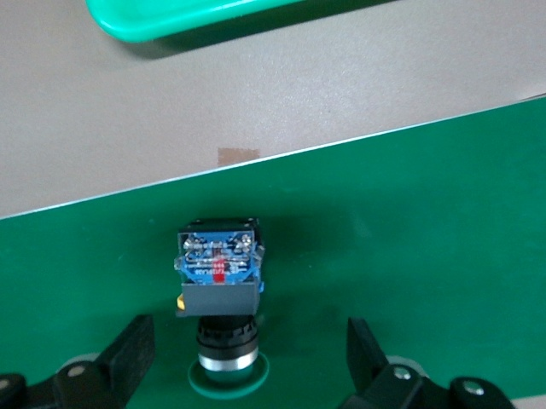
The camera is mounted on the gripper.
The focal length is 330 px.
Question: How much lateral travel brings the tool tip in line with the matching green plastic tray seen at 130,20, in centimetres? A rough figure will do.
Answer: 8 cm left

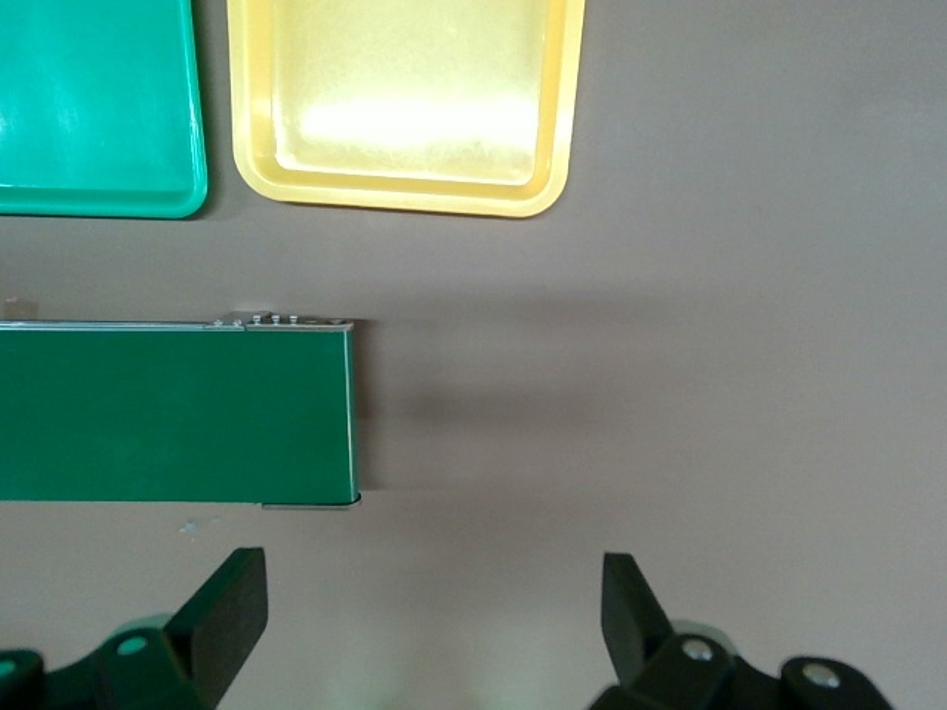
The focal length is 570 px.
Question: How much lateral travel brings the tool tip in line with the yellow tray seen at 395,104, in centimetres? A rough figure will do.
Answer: 5 cm left

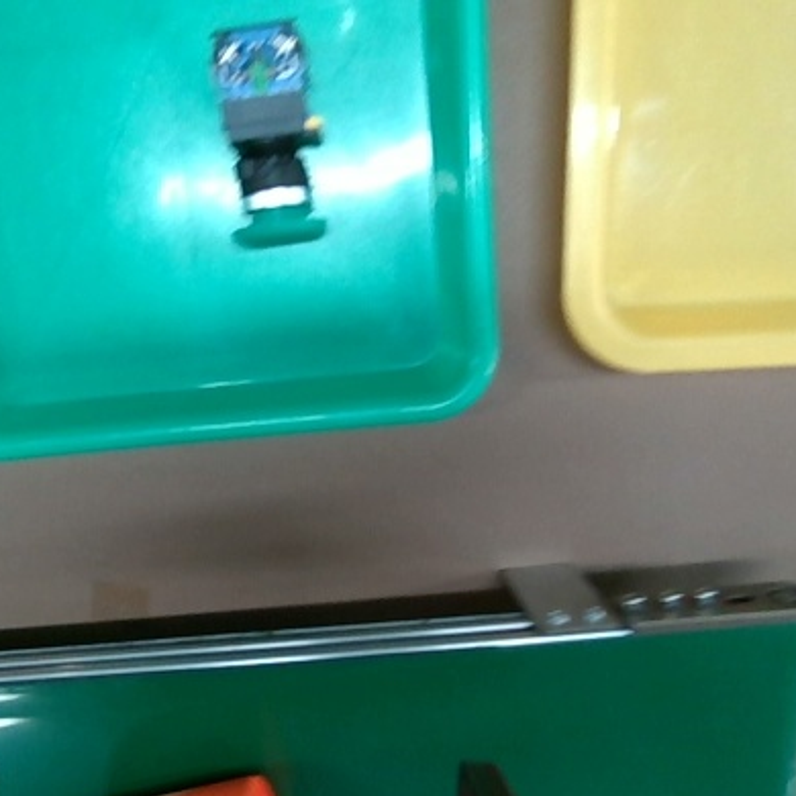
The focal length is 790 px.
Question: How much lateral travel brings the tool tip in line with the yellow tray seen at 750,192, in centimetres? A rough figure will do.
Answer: 21 cm right

